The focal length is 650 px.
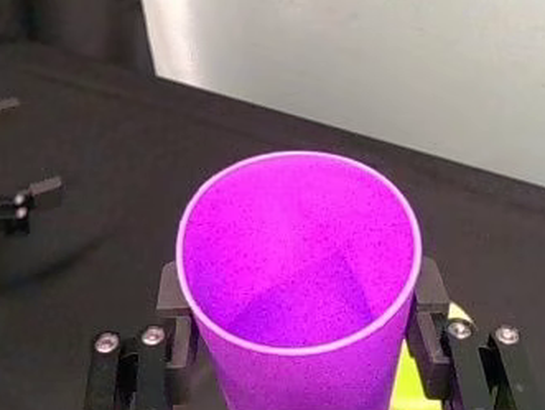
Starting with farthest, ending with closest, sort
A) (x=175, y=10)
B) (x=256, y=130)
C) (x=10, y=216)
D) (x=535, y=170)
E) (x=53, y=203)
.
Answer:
(x=175, y=10), (x=535, y=170), (x=256, y=130), (x=53, y=203), (x=10, y=216)

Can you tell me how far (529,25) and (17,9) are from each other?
2.095ft

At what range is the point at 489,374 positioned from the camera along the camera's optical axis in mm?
160

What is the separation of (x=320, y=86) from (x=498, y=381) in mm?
809

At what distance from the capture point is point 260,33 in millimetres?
957

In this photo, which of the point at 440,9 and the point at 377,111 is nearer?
the point at 440,9

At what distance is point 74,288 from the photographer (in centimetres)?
44.4

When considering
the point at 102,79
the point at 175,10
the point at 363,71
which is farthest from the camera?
the point at 175,10

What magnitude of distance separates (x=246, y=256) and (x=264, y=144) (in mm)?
384

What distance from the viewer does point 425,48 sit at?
0.793 m

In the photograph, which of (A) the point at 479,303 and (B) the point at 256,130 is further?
(B) the point at 256,130

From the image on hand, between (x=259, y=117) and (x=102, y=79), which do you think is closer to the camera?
(x=259, y=117)

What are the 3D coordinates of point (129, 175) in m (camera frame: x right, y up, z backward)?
(-0.123, 0.026, -0.553)

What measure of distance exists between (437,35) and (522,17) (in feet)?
0.352

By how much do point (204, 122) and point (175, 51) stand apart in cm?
53.3

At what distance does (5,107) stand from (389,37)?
1.755 feet

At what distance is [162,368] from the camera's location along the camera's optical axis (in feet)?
0.511

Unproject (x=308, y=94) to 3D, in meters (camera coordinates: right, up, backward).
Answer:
(0.053, 0.166, -0.961)

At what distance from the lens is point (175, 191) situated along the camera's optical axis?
0.529 m

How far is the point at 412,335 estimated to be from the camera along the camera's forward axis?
17.3 centimetres

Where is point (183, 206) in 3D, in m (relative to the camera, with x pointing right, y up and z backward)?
(-0.070, -0.001, -0.511)

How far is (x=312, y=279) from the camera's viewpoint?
216 mm

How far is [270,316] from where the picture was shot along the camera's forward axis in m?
0.222
